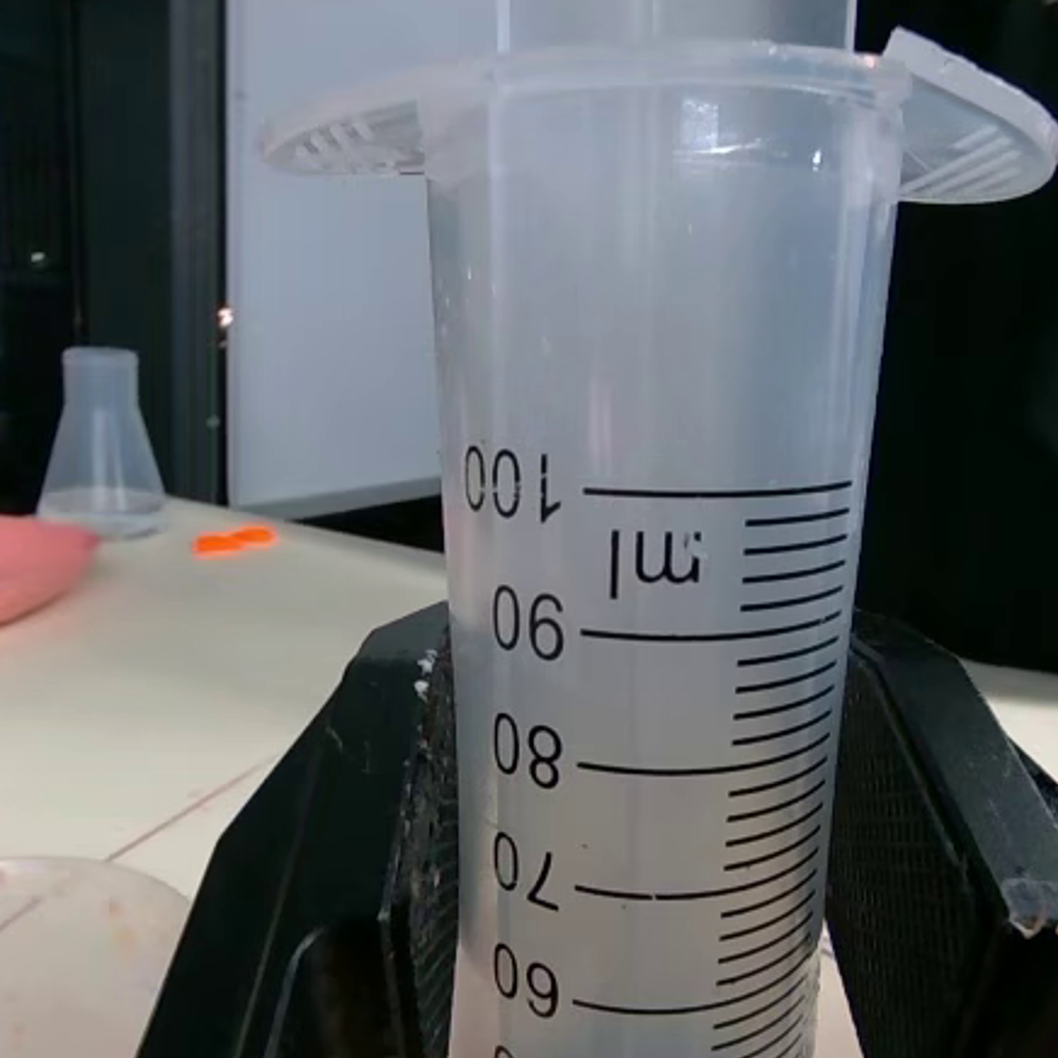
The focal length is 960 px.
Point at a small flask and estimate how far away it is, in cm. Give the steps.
Pixel: (103, 488)
Edges: (100, 348), (100, 535)
Size in the image = 535 - 348 = 187 px
Real size ≈ 13.9 cm
Depth = focal length * real size / size in the image = 960 * 13.9 / 187 = 71.4 cm
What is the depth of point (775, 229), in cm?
6.6
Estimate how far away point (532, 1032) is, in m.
0.080
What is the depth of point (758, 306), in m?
0.067
